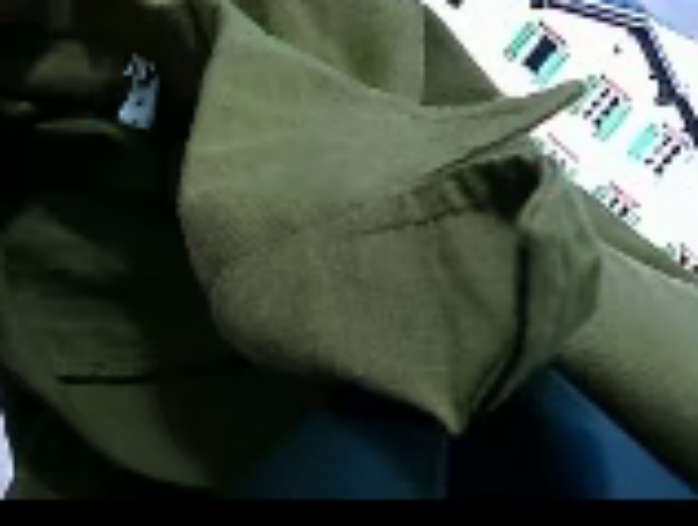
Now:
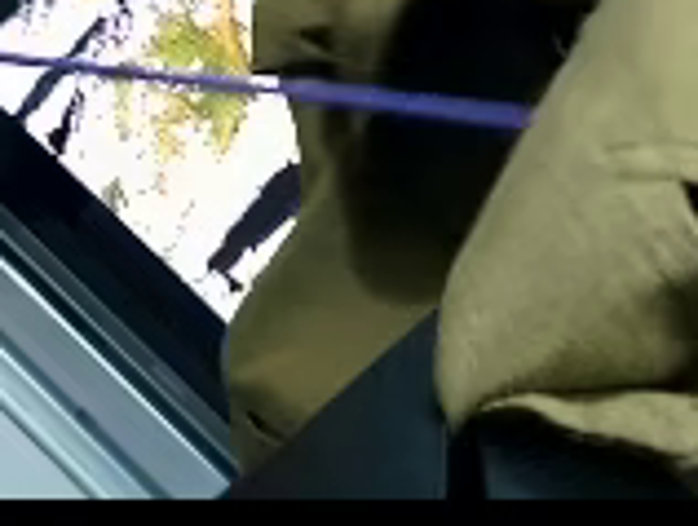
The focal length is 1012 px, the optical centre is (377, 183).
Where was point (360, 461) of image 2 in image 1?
on the gripper
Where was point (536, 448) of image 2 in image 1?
on the gripper
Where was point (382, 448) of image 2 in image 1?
on the gripper
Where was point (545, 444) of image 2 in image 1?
on the gripper
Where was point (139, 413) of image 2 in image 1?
out of view
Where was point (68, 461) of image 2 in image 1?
out of view
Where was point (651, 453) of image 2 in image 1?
on the gripper
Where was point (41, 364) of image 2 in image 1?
out of view
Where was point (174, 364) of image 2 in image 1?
out of view
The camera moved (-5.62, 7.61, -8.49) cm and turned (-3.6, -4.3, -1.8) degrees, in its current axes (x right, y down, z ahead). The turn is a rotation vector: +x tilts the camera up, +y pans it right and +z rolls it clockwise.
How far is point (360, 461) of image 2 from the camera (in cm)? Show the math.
Same point in image 1: it moves with the camera, so can't triangulate
Depth by eye ≈ 11.0 cm
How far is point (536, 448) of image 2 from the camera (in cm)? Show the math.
Same point in image 1: it moves with the camera, so can't triangulate
Depth by eye ≈ 11.4 cm
